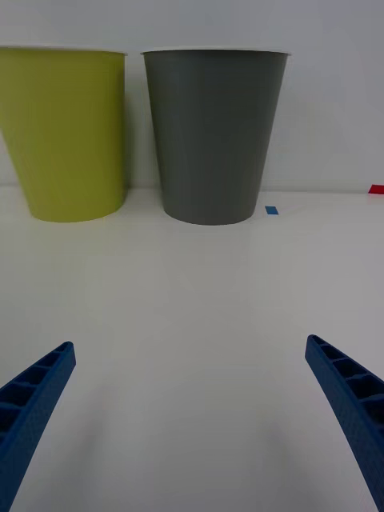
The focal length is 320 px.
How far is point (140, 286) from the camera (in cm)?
34.0
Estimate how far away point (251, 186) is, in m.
0.472
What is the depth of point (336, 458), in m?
0.189
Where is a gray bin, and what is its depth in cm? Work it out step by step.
Position in the image: (212, 129)
Edges: (215, 50), (215, 224)
Span in pixels = 224 − 50 = 174 px
True span ≈ 22.4 cm
Depth = focal length × true span / span in pixels = 320 × 22.4 / 174 = 41.2 cm
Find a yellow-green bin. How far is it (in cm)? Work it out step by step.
Position in the image: (63, 129)
Edges: (61, 222), (62, 49)
Span in pixels = √((62 − 61)² + (222 − 49)²) = 173 px
True span ≈ 22.8 cm
Depth = focal length × true span / span in pixels = 320 × 22.8 / 173 = 42.2 cm
